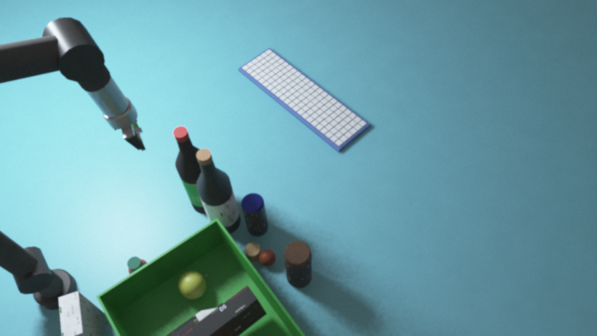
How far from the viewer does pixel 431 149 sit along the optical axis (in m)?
1.36

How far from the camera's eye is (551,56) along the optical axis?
1.54 meters

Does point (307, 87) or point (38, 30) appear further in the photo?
point (38, 30)

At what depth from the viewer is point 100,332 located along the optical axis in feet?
3.40

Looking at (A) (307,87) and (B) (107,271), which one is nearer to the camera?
(B) (107,271)

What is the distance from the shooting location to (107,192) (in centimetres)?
131.8

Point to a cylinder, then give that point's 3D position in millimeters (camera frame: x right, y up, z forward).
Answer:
(253,251), at (-108, -199, 1178)

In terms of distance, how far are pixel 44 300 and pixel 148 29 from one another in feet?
3.07

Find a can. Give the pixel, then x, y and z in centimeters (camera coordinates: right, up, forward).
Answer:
(255, 214), at (-9.9, -10.6, 113.3)

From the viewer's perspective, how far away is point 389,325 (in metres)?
1.11

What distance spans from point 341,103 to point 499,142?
454 millimetres

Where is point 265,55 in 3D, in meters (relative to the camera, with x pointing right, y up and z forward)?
(-0.105, 0.355, 1.556)

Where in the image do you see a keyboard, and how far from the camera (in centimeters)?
(305, 99), 145.2 centimeters

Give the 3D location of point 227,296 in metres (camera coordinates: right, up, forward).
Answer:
(-0.166, -0.298, 1.153)

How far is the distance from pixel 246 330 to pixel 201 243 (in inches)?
8.76

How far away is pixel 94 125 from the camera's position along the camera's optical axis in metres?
1.44

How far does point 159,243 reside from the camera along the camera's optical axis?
1.23 metres

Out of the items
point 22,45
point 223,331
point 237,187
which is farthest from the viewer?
point 237,187

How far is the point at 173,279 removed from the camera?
117.9 centimetres

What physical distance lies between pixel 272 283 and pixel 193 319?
200 millimetres
